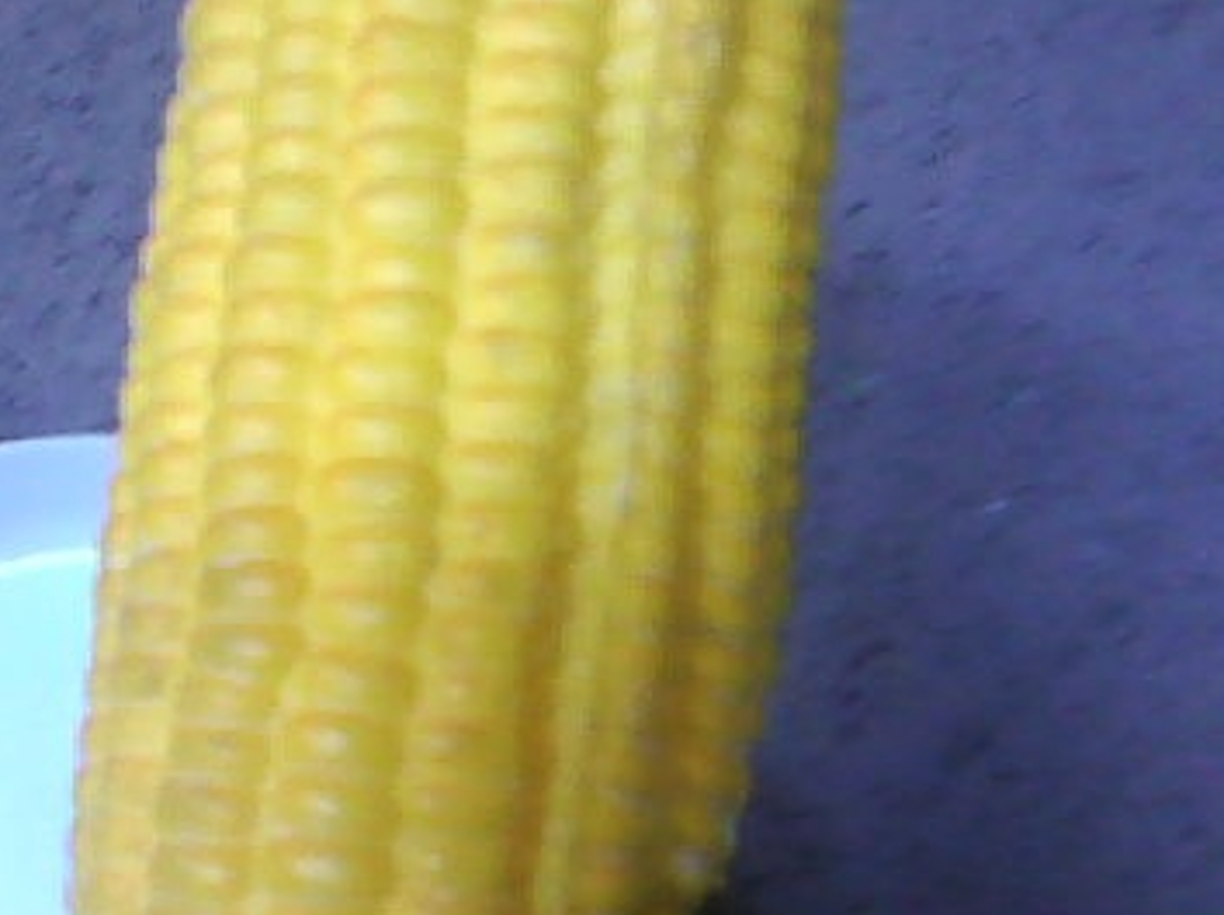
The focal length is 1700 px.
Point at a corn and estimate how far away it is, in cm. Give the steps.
Pixel: (462, 584)
Edge pixels: (100, 614), (772, 684)
Span in pixels = sqrt((772 - 100)^2 + (684 - 614)^2) = 676 px
Physical span ≈ 4.0 cm
Distance = focal length * physical span / span in pixels = 1700 * 4.0 / 676 = 10.1 cm
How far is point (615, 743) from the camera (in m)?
0.095
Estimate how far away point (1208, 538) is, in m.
0.265
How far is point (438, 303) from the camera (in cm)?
9.6
